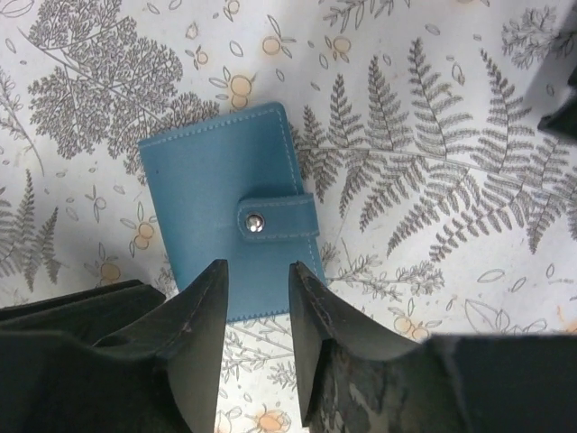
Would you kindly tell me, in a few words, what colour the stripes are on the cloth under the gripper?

No stripes; it has a plant pattern.

How far do I shift left or right to line up with the card holder at (226, 202)? (Unit: inches) Tell me briefly.

Probably 0.6 inches to the left.

Distance from the jaw tips to the card holder at (226, 202) along the approach axis? (Unit: inches) Tell me briefly.

The card holder at (226, 202) is 1.9 inches ahead.

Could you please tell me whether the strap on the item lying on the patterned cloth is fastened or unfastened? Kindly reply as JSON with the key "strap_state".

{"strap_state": "fastened"}

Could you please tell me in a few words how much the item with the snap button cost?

Can't tell from the photo.

